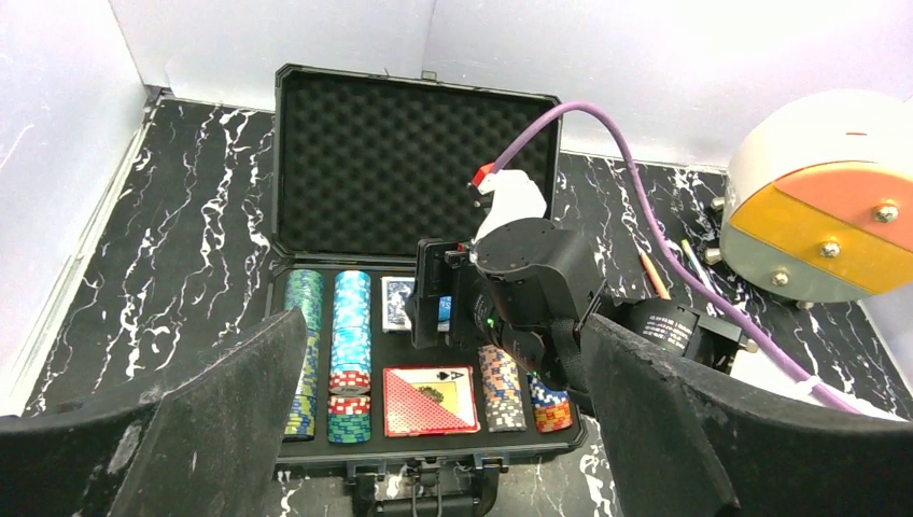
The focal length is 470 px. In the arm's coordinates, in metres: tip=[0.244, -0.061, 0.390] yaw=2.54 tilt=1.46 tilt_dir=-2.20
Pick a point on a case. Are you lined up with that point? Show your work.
Case: at (384, 139)
Spot straight below the gripper: (365, 477)
Offset right in the image ≈ -0.018 m (as if seen from straight overhead; perspective puts the point's pixel right of the landing spot)
Offset up in the image ≈ 0.349 m
Image right, in the arm's axes = (cos(yaw), sin(yaw)) = (cos(2.54), sin(2.54)) = (-0.824, 0.566)
Image up, in the arm's axes = (-sin(yaw), cos(yaw)) = (-0.566, -0.824)
Move = offset right · image right + offset up · image up = -0.018 · (-0.824, 0.566) + 0.349 · (-0.566, -0.824) = (-0.183, -0.298) m
Target = tip + move = (0.244, -0.061) + (-0.183, -0.298) = (0.061, -0.359) m
Distance to move = √((-0.183)² + (-0.298)²) = 0.350 m
Lined up (within 0.02 m)? 0.350 ≥ 0.02, so no
